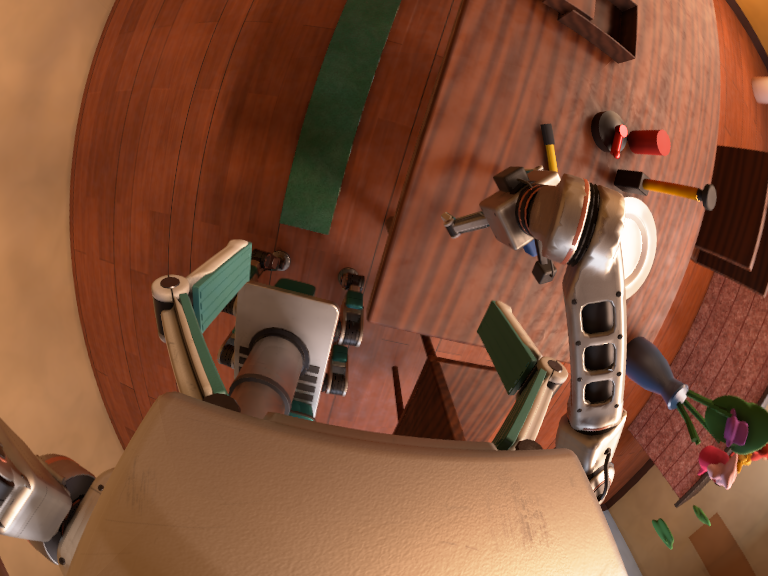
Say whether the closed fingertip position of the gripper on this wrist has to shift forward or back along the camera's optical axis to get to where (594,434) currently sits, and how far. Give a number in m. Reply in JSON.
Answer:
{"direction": "forward", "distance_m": 0.081}

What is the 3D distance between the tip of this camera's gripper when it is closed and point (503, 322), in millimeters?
77

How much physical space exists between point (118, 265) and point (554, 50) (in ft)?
6.929

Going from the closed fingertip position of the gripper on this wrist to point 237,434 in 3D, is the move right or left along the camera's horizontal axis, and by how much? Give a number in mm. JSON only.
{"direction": "left", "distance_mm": 18}

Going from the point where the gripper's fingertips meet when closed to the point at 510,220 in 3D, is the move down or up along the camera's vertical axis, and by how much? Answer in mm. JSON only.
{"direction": "up", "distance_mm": 77}

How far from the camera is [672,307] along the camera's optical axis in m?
1.571

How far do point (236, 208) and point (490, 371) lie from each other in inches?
49.94

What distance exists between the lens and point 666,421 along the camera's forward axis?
1.646 metres

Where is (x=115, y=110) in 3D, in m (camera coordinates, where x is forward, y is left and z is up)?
(0.949, 1.452, 0.960)

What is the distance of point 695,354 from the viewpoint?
1552 millimetres

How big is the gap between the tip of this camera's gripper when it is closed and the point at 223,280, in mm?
82

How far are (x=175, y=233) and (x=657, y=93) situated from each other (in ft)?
6.318

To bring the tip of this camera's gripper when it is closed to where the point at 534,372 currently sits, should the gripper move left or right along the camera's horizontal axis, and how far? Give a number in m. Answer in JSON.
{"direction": "right", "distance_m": 0.079}

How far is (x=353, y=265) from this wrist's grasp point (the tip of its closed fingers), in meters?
1.192

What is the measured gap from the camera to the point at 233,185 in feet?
3.883

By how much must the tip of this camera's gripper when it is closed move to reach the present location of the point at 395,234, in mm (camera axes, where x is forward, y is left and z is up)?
(353, -28, 95)

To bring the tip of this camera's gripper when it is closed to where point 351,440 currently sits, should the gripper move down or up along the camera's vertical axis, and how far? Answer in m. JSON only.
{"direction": "down", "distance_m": 0.027}

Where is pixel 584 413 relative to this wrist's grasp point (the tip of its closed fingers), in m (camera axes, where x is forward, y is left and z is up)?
(0.084, -0.225, -0.136)

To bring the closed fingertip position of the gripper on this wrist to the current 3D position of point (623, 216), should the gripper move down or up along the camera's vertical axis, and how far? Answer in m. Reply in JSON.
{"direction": "up", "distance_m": 0.059}

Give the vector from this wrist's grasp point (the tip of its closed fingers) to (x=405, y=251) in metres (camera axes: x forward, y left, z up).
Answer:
(0.364, -0.046, 0.066)
